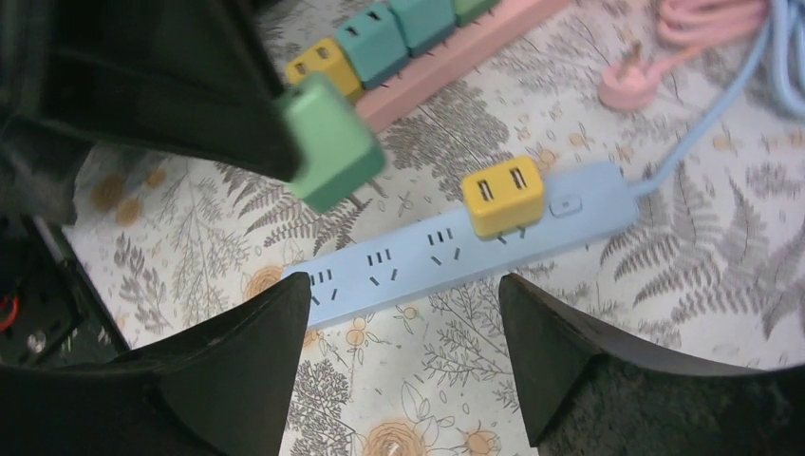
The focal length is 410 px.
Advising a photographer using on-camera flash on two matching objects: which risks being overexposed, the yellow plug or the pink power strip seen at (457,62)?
the yellow plug
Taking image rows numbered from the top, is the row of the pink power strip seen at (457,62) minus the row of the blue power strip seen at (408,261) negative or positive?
negative
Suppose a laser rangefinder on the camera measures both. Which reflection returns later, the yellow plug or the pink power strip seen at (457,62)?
the pink power strip
